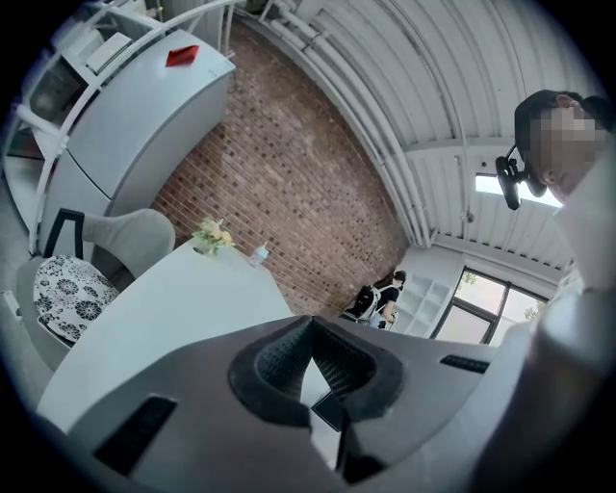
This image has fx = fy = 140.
What is the true 3D distance from the surface at [370, 231] to the surface at [288, 189] (centimetres)? Answer in JSON.
Answer: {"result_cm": 134}
Say the depth of the surface at [407, 278]. (in centimetres) Answer in JSON.
Answer: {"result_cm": 229}
If I'm looking through this camera, how far away is the surface at [424, 194] (centimetres)? Answer in JSON.
Answer: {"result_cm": 193}
How far would I have to move to get from the surface at [407, 278] to the surface at [350, 153] in a straight line (centimetres)? Answer in JSON.
Answer: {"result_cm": 226}
How much distance separates the camera from the surface at [370, 231] (centimetres)? Answer in JSON.
Answer: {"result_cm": 203}
